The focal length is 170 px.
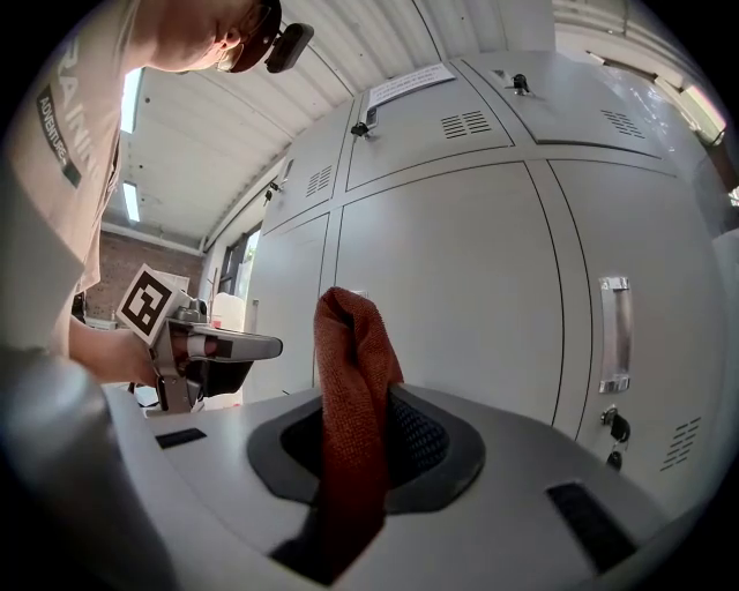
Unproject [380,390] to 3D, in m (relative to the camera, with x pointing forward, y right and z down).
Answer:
(0.092, 0.005, 0.053)

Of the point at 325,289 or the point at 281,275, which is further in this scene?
the point at 281,275

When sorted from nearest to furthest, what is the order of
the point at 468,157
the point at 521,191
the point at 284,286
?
1. the point at 521,191
2. the point at 468,157
3. the point at 284,286

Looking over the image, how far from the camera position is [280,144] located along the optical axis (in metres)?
1.349

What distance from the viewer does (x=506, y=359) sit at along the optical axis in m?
0.128

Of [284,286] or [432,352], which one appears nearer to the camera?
[432,352]

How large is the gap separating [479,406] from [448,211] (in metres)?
0.188

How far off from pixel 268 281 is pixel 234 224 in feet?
9.753

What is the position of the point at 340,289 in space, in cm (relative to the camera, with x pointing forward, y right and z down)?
(12.0, -2.1, -0.5)

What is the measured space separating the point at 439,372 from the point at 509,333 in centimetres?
7.5

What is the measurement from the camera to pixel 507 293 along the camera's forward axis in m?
0.137

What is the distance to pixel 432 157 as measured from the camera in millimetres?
196

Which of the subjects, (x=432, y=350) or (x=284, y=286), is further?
(x=284, y=286)

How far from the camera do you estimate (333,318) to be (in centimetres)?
11.3

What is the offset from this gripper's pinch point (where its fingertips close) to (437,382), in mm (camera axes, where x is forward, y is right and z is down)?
(50, 72, 32)

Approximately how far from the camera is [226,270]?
2956mm

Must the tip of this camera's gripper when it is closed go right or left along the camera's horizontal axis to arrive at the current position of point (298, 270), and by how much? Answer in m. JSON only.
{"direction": "left", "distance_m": 0.122}

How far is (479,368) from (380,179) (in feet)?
0.905

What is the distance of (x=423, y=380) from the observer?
0.535ft

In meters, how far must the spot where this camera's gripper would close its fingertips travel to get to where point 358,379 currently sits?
0.018

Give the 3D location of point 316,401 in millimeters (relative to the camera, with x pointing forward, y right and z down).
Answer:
(79, -28, 54)

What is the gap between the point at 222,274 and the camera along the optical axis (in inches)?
118.37

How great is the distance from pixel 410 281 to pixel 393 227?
0.244 ft

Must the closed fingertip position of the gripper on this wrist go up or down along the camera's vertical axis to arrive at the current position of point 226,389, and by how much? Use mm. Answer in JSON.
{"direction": "down", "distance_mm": 64}

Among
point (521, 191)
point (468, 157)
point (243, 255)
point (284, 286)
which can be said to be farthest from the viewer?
point (243, 255)

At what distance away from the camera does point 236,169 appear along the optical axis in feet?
5.046

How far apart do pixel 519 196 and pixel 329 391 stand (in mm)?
242
